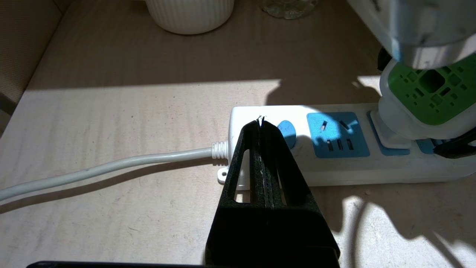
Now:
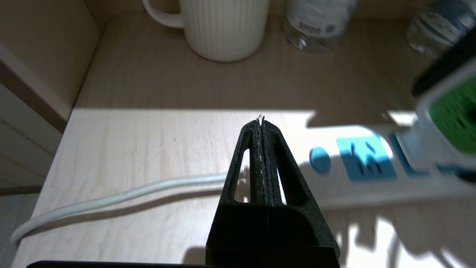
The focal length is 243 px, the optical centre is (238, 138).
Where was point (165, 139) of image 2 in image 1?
[121, 116]
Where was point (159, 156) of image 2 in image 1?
[114, 135]
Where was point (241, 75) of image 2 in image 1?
[209, 46]
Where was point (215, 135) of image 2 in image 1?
[177, 110]
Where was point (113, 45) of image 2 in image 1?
[73, 25]
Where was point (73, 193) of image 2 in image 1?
[16, 178]
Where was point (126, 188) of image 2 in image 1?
[76, 170]
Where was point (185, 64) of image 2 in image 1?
[148, 40]
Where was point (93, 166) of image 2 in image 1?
[41, 149]
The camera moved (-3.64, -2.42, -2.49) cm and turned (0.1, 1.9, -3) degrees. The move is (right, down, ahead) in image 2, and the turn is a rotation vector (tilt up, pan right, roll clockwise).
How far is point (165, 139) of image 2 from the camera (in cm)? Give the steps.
Match in image 1: (121, 116)
Lens distortion: small
Without the rotation = (121, 116) rotated by (-0.1, -1.9, 3) degrees = (112, 110)
Parallax in x = 112 - 165 = -53 px
Pixels from centre = 112 - 238 = -126 px
Depth = (focal length * move right - pixels from centre * move ahead) / parallax = (243 * (-3.64) - (-126) * (-2.49)) / (-53) = (-884.52 - 313.74) / (-53) = -1198.26 / (-53) = 22.6 cm
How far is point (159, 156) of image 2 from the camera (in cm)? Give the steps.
Match in image 1: (114, 135)
Lens distortion: small
Without the rotation = (114, 135) rotated by (-0.1, -1.9, 3) degrees = (104, 129)
Parallax in x = 104 - 159 = -55 px
Pixels from centre = 104 - 238 = -134 px
Depth = (focal length * move right - pixels from centre * move ahead) / parallax = (243 * (-3.64) - (-134) * (-2.49)) / (-55) = (-884.52 - 333.66) / (-55) = -1218.18 / (-55) = 22.1 cm
